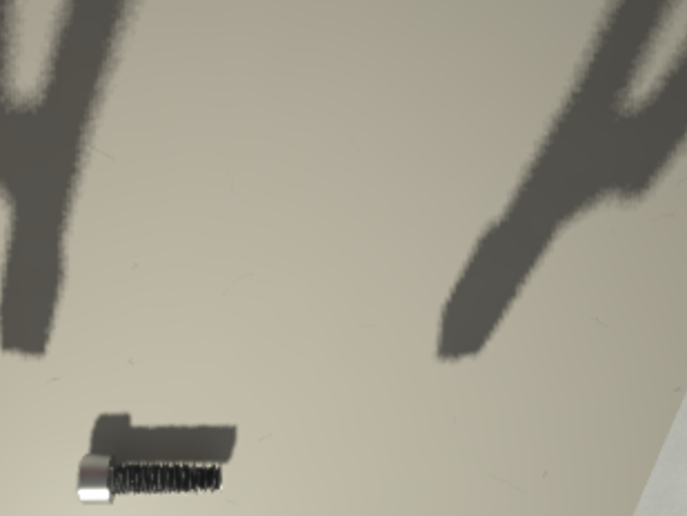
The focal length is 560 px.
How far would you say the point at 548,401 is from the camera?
151 millimetres

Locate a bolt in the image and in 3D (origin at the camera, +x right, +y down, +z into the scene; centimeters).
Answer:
(138, 479), at (-5.0, 5.3, 12.2)

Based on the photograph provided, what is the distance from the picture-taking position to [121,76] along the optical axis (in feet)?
0.402

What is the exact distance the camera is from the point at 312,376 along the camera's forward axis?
138 millimetres

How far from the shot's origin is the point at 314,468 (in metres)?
0.140

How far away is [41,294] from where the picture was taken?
4.80 inches

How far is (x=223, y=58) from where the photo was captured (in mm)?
127
